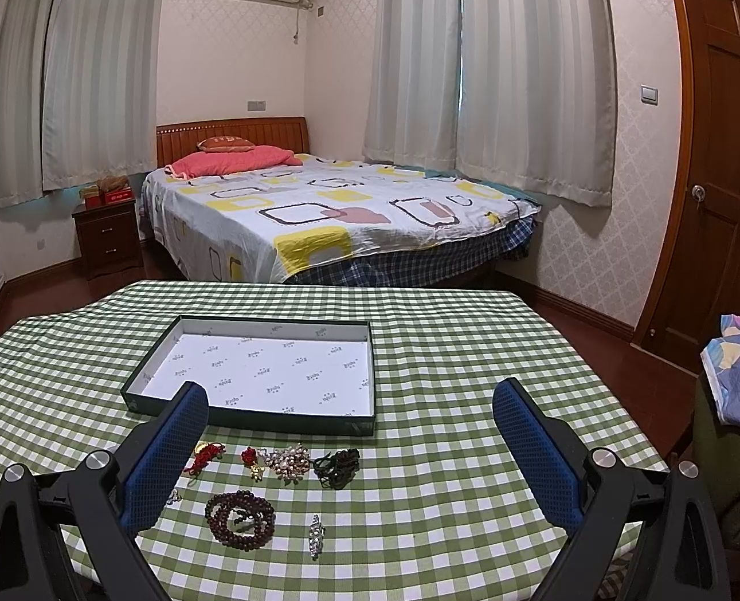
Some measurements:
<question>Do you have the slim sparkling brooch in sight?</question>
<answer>Yes</answer>
